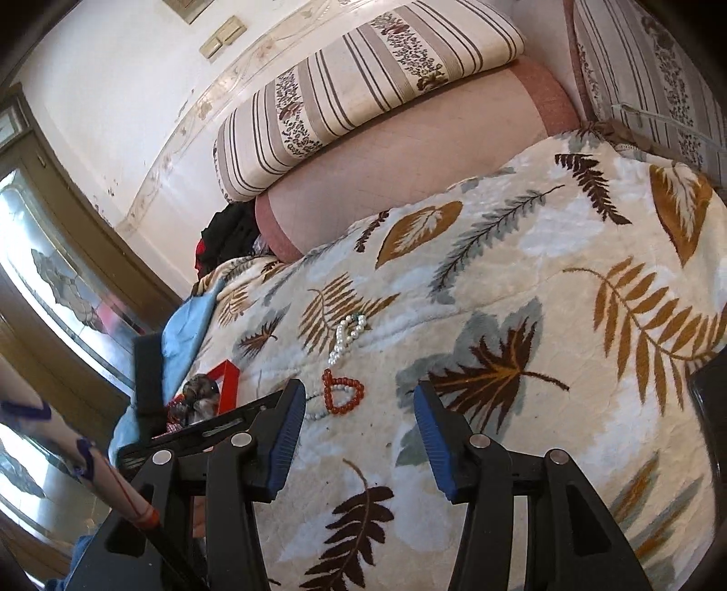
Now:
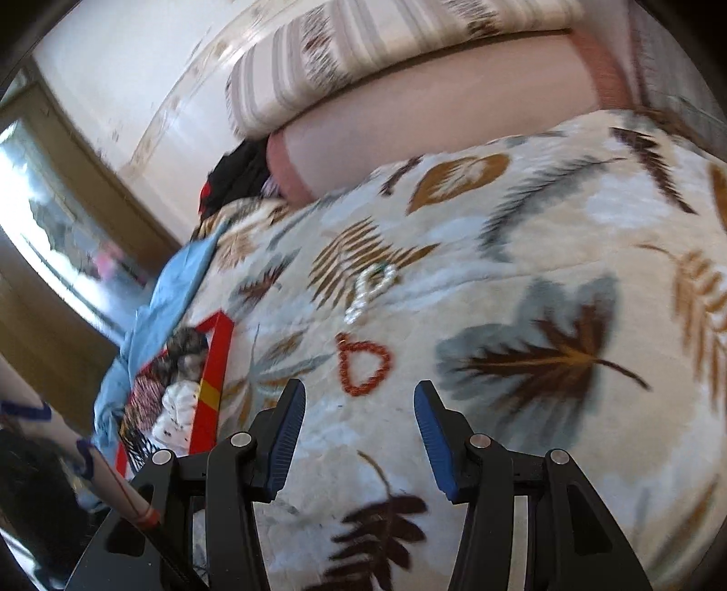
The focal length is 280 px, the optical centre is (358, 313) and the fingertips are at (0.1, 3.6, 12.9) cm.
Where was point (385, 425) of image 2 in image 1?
[362, 438]
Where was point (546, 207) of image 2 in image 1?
[487, 248]
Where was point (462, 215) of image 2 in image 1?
[419, 265]
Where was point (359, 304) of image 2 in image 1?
[338, 348]
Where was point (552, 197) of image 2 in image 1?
[493, 238]
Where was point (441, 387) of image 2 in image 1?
[398, 405]
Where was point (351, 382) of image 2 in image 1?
[335, 409]
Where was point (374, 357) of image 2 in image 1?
[351, 388]
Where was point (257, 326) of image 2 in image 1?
[260, 372]
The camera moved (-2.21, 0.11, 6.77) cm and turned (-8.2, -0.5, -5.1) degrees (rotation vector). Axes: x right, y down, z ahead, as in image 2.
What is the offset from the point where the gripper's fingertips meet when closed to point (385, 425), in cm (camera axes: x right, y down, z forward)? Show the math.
Same point in image 1: (362, 438)
Lens distortion: too large to triangulate
Estimated depth ≈ 17.9 cm
Right of the camera ≈ 1.9 cm
Down from the camera ≈ 7.6 cm
Offset = (right, down, depth) - fingertips = (1.9, 7.6, 17.9) - (0.1, 3.6, 12.9) = (1.8, 4.0, 5.0) cm
Would closing now pinch that exact spot? no
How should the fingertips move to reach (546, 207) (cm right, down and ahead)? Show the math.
Same point in image 1: (487, 248)
Lens distortion: too large to triangulate
Estimated depth ≈ 21.2 cm
Right of the camera ≈ 18.3 cm
Down from the camera ≈ -10.4 cm
Offset = (right, down, depth) - fingertips = (18.3, -10.4, 21.2) - (0.1, 3.6, 12.9) = (18.2, -14.0, 8.3) cm
Would closing now pinch that exact spot? no
